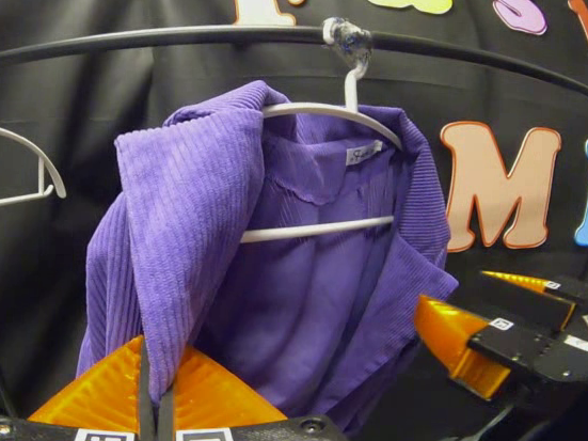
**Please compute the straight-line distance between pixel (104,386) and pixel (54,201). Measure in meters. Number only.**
0.684

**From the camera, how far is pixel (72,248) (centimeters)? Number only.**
66.1

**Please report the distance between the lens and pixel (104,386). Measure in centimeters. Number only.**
8.3

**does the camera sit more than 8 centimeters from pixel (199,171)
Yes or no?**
yes

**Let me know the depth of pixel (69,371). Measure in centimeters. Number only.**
69.9

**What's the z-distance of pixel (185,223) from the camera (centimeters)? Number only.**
11.9

